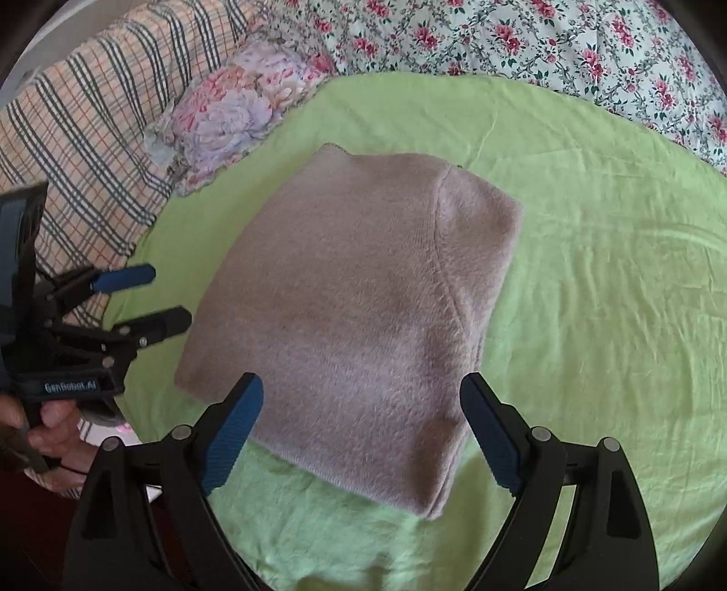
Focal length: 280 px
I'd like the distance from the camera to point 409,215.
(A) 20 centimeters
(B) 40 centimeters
(A)

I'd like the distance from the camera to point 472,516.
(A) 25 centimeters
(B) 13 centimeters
(B)

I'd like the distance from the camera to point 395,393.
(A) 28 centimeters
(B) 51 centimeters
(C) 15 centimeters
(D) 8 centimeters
(C)

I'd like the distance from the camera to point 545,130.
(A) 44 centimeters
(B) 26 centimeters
(B)

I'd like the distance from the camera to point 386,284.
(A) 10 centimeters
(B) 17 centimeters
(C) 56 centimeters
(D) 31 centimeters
(B)

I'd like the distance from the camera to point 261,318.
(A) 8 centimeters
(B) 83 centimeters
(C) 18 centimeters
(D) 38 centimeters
(C)

